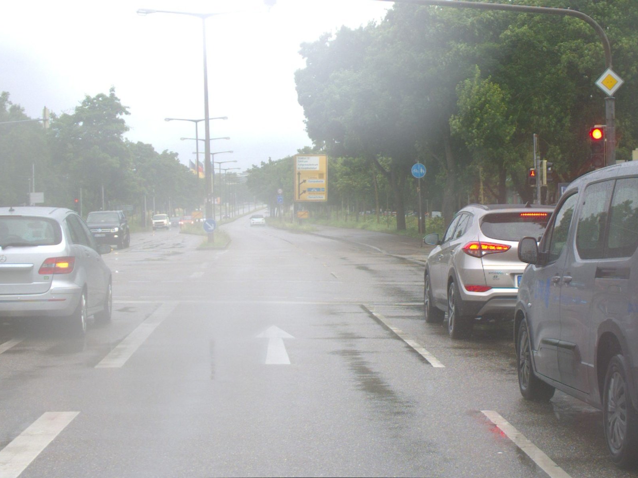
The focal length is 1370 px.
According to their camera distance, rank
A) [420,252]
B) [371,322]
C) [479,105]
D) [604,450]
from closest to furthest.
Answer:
[604,450], [420,252], [371,322], [479,105]

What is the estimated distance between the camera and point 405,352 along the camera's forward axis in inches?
568

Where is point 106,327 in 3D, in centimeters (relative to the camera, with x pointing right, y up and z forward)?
(-251, -104, 1617)

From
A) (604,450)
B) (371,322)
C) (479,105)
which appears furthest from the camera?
(479,105)

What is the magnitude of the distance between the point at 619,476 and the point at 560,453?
1.54 m

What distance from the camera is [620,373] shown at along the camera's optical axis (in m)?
7.29

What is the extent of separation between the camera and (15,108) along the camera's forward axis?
24197mm

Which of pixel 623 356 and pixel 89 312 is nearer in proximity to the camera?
pixel 623 356

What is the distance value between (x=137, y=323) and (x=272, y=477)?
11.0 metres

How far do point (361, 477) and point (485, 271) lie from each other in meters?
8.27

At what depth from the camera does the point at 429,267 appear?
1592cm

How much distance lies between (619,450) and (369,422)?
3.02 metres

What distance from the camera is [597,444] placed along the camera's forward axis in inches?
285

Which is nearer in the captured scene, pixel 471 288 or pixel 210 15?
pixel 471 288

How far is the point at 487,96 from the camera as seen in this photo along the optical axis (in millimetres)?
55716

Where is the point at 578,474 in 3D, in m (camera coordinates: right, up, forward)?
(1.38, -1.24, 7.27)

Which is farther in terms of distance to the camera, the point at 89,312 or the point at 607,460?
the point at 89,312

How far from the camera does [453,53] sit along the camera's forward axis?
6180 cm

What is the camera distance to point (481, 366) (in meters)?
13.4

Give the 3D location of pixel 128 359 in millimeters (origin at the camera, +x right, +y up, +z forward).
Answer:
(-1949, -1223, 13998)

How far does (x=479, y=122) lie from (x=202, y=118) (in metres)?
11.5

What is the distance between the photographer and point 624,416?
726 centimetres

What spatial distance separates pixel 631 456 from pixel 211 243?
49.1m
